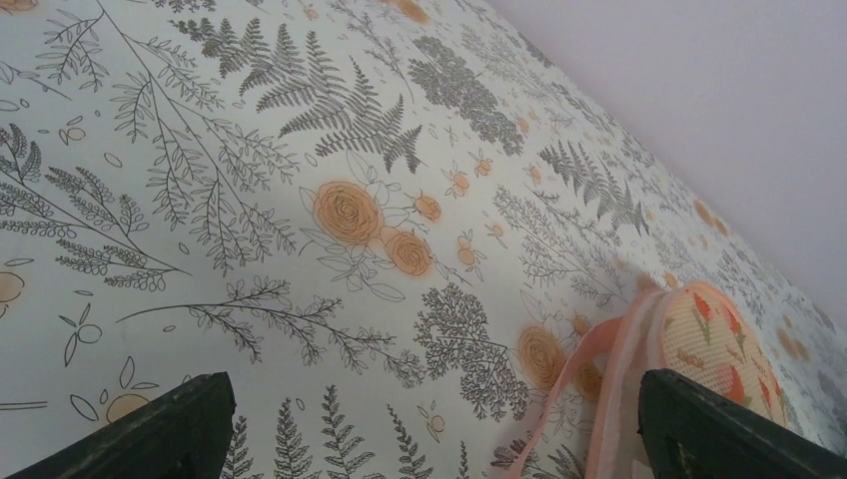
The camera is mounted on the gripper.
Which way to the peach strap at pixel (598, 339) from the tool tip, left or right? Right
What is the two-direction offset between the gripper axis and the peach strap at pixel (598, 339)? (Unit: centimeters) Right: 11.3 centimeters, down: 11.4 centimeters
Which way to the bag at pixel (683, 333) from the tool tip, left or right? Right
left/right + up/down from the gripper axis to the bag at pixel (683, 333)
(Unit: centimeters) Right: 15.5 centimeters, down: 9.3 centimeters
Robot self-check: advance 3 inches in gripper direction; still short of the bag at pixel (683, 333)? Yes
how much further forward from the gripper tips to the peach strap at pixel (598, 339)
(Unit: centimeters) About 16.5 centimeters
